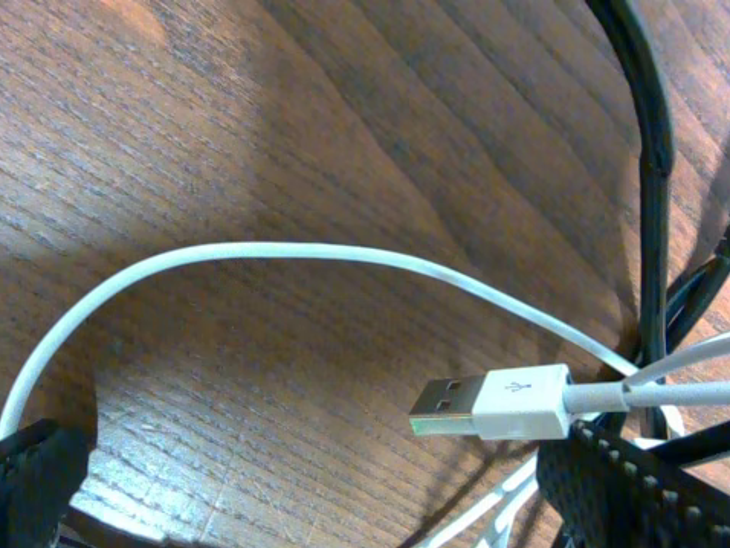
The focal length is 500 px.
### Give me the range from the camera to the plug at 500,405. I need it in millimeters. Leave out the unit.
96

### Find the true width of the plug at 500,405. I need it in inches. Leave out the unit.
0.5

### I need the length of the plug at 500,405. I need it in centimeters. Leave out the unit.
3.0

